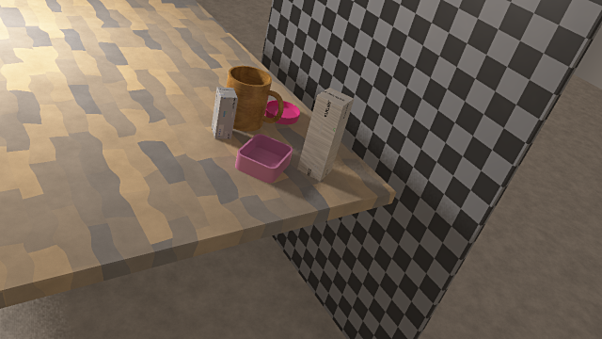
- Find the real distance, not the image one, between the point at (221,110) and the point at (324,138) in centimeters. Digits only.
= 19
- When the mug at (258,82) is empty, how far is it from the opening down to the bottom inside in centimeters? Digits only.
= 9
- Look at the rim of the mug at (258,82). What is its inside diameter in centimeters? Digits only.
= 7
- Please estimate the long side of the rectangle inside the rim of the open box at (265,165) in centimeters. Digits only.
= 8
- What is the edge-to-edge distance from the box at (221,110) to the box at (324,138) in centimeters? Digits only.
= 14
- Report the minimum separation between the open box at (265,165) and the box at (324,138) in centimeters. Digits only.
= 2
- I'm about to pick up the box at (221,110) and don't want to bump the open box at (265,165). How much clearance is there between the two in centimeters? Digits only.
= 4
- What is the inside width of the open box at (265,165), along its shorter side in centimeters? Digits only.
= 7
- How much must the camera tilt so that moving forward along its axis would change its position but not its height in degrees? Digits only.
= 34
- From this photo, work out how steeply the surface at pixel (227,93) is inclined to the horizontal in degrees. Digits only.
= 2
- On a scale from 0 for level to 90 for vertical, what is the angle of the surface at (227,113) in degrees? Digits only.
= 90
